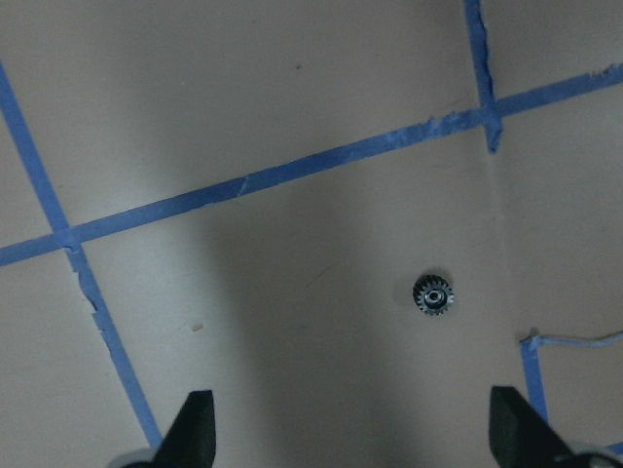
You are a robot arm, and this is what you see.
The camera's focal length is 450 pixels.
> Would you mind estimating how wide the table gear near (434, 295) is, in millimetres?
Width-wise, the table gear near (434, 295) comes in at 24 millimetres.
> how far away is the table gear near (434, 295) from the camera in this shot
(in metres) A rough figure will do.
The range from the camera to the table gear near (434, 295) is 0.25 metres.
